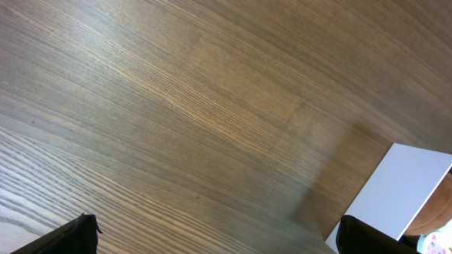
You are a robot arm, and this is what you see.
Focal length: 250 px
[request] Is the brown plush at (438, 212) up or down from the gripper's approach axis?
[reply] down
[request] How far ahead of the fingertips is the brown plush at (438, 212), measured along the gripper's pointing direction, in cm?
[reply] 16.8cm
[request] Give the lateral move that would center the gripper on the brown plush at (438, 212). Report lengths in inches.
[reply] right by 10.8in
